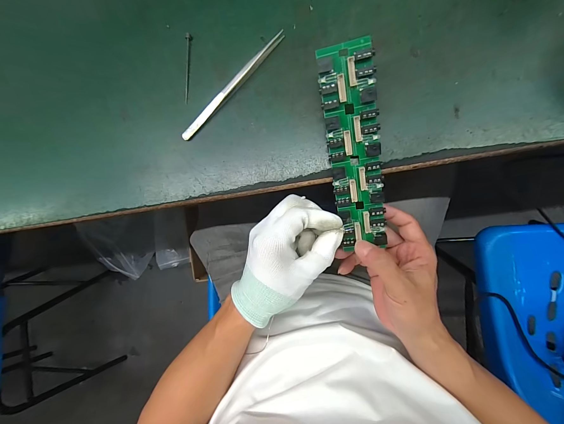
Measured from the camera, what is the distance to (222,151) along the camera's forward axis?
0.251 metres

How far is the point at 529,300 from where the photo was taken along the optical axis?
0.475m

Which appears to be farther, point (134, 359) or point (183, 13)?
point (134, 359)

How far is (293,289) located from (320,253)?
0.137 ft

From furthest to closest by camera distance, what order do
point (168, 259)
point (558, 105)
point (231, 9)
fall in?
point (168, 259) > point (231, 9) > point (558, 105)

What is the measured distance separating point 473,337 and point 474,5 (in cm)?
61.9

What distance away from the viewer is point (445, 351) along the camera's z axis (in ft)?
0.775

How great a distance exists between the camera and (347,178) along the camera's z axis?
0.760ft

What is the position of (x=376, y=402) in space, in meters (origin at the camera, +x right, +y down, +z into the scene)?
(0.092, 0.186, 0.246)

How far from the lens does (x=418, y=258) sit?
24.4cm

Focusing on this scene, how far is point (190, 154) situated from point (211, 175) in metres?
0.031

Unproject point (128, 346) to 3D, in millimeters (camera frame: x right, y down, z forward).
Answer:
(-689, 602, 1130)

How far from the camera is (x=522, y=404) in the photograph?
253 millimetres

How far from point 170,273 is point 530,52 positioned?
1.151 meters

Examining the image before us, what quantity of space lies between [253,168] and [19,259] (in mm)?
1393

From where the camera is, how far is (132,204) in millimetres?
268

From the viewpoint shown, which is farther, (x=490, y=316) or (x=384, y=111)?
(x=490, y=316)

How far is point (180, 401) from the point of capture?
0.277 metres

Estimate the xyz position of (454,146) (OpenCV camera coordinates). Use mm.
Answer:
(149, -57, 218)

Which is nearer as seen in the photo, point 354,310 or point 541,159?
point 354,310

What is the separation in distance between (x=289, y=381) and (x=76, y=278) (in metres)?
1.476

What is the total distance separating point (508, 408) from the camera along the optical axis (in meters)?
0.243

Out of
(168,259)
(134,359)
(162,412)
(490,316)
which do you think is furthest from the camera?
(134,359)
